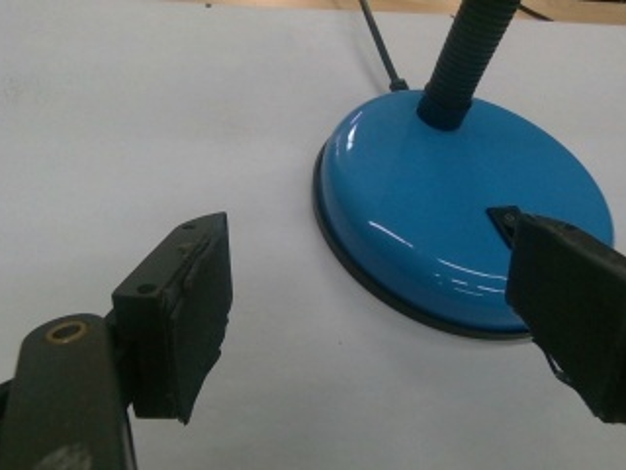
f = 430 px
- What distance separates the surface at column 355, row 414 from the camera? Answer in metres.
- 0.139 metres.
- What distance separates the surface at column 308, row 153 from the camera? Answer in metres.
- 0.217 metres.
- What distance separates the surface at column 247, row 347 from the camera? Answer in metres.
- 0.148 metres.
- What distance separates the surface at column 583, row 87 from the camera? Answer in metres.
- 0.309 metres.
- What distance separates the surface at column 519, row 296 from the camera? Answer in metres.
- 0.095 metres.
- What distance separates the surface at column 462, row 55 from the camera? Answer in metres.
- 0.182 metres.
